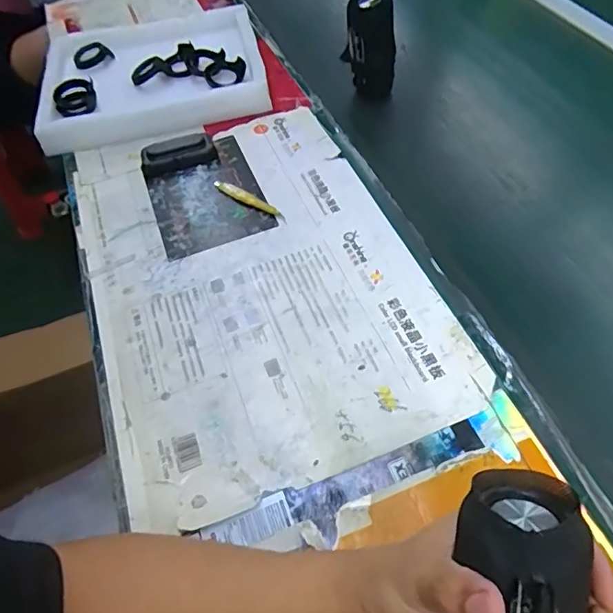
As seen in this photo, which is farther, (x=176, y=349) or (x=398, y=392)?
(x=176, y=349)

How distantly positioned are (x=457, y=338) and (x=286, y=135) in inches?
16.25

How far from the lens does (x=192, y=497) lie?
1.528 feet

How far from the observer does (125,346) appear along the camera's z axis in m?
0.569

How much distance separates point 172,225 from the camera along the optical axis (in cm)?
67.6

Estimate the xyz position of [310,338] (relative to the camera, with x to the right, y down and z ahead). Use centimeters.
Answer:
(0.5, 3.4, 55.5)

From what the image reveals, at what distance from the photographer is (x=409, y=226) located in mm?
625

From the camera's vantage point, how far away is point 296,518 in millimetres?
449

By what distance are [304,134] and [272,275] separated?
0.885ft

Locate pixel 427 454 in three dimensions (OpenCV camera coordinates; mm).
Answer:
(110, 134, 466)

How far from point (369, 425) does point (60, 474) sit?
112.6 centimetres

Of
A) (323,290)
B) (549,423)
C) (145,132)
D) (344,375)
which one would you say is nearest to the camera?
(549,423)

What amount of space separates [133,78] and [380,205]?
0.483 meters

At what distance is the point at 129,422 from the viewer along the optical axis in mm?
518

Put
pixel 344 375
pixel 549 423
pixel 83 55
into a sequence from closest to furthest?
pixel 549 423 < pixel 344 375 < pixel 83 55

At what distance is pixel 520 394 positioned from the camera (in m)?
0.492

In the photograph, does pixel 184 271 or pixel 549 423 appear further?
pixel 184 271

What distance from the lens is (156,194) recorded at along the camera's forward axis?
71.6 cm

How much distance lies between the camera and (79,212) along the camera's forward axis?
723 millimetres

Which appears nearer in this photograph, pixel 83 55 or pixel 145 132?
pixel 145 132

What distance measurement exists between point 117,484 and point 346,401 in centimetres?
22.9

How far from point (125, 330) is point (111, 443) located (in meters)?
0.129

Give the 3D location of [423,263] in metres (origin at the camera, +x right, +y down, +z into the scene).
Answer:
(0.136, -0.051, 0.593)
